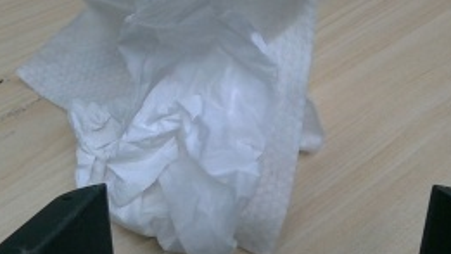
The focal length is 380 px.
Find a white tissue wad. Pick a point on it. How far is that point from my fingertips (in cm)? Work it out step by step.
Where the fingertips would meet: pixel (265, 203), depth ≈ 11.4 cm
White tissue wad: pixel (173, 69), depth ≈ 14.0 cm
Forward = object depth - fingertip depth = 14.0 - 11.4 = 2.6 cm
Right of the fingertips ≈ -3.2 cm
Down from the fingertips ≈ -4.8 cm
Straight-line distance = √(forward² + right² + down²) = √(2.6² + (-3.2)² + (-4.8)²) = 6.3 cm
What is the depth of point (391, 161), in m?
0.16
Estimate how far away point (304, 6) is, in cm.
13.0
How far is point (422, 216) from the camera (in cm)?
14.9
